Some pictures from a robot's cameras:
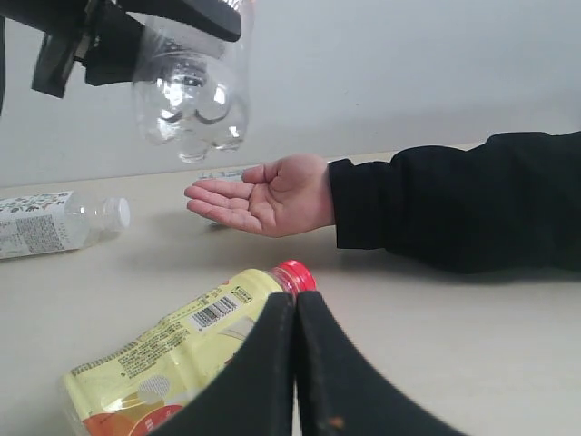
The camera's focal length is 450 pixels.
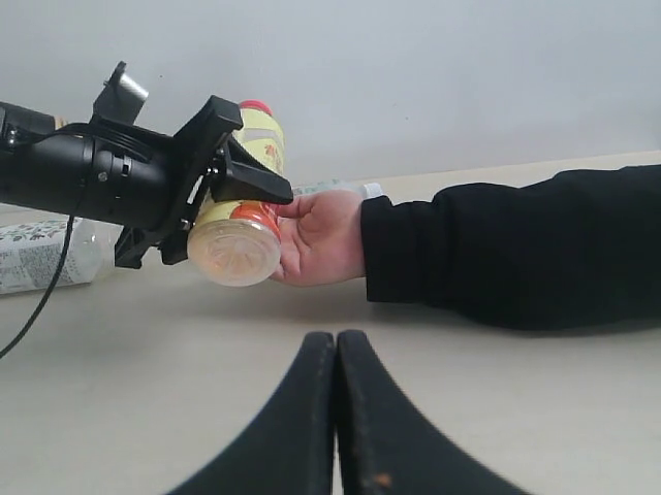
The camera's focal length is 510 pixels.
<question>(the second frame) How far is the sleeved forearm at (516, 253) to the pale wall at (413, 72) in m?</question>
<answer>About 0.342 metres.</answer>
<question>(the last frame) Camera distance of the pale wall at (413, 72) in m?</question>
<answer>About 0.630 metres.</answer>
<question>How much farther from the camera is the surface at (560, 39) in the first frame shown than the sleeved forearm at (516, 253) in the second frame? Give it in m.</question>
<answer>0.244 metres.</answer>
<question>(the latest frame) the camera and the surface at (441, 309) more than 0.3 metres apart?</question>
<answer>Yep.</answer>
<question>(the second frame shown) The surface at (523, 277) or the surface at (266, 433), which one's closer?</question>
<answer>The surface at (266, 433).</answer>
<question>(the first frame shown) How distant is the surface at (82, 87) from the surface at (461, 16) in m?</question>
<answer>About 0.540 metres.</answer>
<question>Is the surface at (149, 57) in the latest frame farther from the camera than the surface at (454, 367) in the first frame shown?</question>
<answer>Yep.</answer>
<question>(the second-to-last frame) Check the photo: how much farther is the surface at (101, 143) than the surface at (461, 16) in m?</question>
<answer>About 0.115 metres.</answer>
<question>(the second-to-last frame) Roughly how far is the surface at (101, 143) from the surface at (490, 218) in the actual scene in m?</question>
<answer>About 0.585 metres.</answer>
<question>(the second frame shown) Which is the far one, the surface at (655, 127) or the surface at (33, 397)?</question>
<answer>The surface at (655, 127).</answer>
